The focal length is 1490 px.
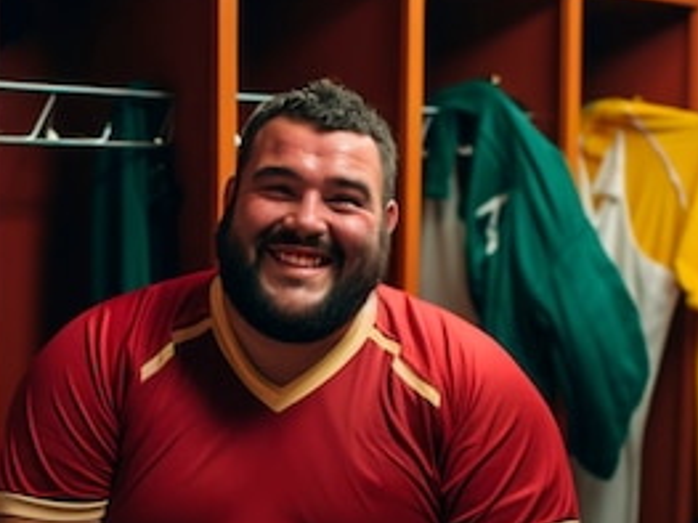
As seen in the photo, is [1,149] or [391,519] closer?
[391,519]

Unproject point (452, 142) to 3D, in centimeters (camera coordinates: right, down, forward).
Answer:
(18, -21, 266)

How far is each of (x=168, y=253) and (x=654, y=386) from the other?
113cm

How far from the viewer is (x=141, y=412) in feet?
6.15

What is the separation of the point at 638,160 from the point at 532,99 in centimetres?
27

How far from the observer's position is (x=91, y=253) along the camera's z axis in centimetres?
237

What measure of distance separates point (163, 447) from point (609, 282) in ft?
3.42

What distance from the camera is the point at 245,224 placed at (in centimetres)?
190

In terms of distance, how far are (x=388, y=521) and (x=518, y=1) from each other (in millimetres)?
1268

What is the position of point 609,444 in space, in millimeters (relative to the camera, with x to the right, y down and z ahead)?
(450, 319, 2615)

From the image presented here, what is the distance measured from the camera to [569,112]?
2771 mm

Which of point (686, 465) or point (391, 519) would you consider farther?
point (686, 465)

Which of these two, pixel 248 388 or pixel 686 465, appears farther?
pixel 686 465

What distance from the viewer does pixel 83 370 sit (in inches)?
74.5

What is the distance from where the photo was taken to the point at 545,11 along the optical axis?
2.81 metres

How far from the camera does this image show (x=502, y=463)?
190 cm

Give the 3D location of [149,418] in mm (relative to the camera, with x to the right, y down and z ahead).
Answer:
(-253, 199, 1871)

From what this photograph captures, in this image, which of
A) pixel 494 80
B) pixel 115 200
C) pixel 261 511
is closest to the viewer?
pixel 261 511

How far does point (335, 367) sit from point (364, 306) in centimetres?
10

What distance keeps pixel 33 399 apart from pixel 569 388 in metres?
1.06

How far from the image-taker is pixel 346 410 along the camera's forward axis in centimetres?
189

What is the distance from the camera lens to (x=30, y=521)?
1819 millimetres

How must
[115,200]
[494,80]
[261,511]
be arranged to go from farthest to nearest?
[494,80], [115,200], [261,511]
